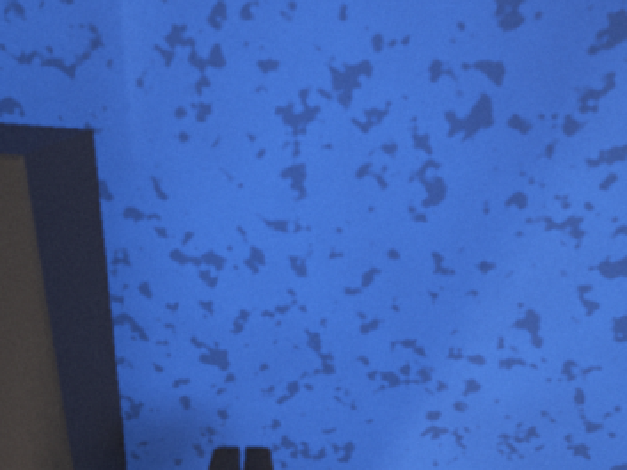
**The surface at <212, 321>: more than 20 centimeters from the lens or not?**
nope

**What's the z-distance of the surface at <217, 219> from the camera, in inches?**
Roughly 4 inches.

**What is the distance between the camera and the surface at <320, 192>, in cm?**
Close to 11 centimeters.

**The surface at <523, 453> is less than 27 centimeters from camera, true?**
yep

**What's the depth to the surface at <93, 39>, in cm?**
10 centimeters from the camera.

